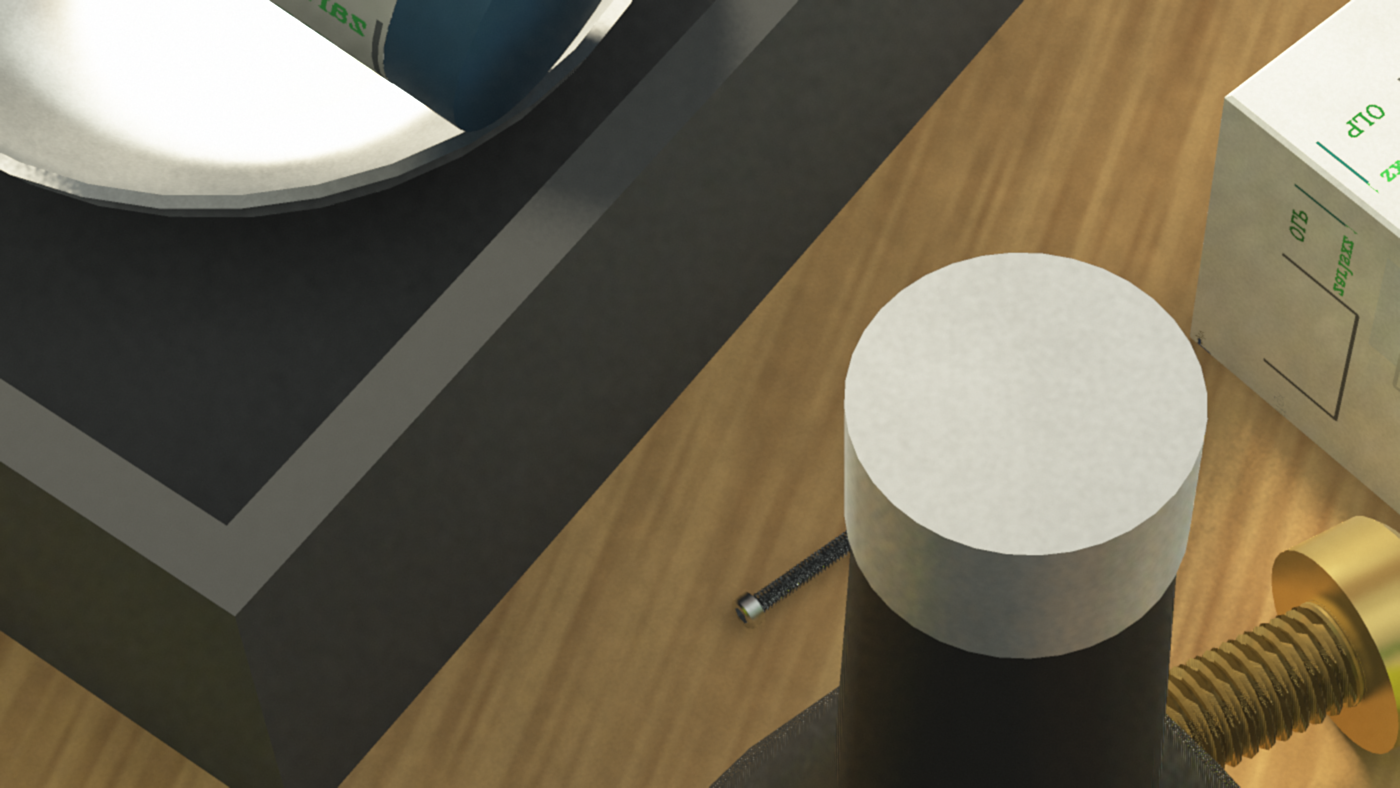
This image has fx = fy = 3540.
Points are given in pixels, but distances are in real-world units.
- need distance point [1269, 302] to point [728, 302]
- Approximately 99 mm.
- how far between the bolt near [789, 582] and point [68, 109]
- About 174 mm apart.
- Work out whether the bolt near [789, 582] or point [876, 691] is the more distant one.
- The bolt near [789, 582] is the more distant one.
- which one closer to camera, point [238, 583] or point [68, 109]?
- Point [238, 583], by the look of it.
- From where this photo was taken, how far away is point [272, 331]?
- 663 mm or so.
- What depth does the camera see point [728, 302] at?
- Maybe 653 mm.
